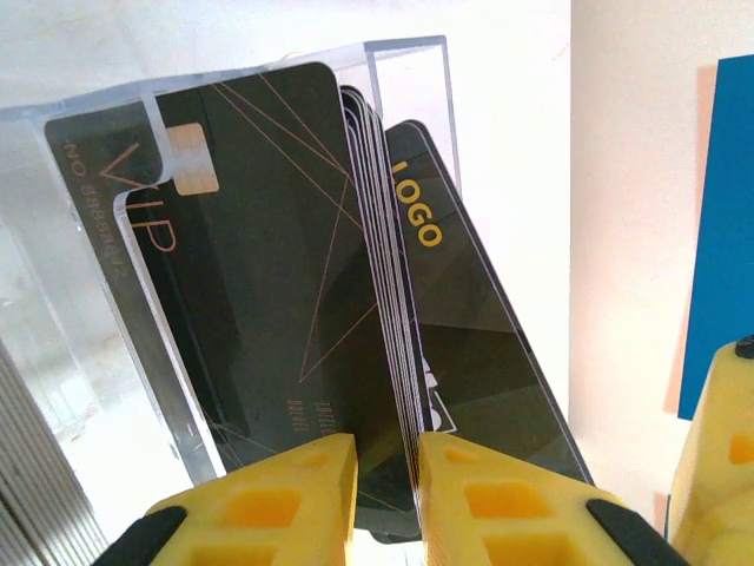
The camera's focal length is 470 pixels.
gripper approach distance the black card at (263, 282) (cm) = 0.9
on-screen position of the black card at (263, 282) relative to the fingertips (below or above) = above
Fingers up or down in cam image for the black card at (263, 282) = up
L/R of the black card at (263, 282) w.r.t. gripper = left
